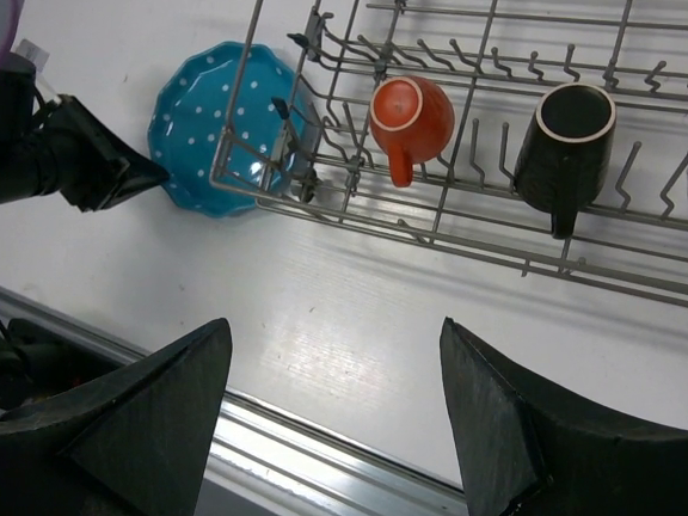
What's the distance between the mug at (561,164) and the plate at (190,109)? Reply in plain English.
It's about 41.9 cm.
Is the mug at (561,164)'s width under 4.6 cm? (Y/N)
N
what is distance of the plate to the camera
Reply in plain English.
That's 54.7 cm.
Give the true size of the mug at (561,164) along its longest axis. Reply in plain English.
Somewhere around 9.4 cm.
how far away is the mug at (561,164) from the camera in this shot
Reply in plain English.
Close to 32.1 cm.
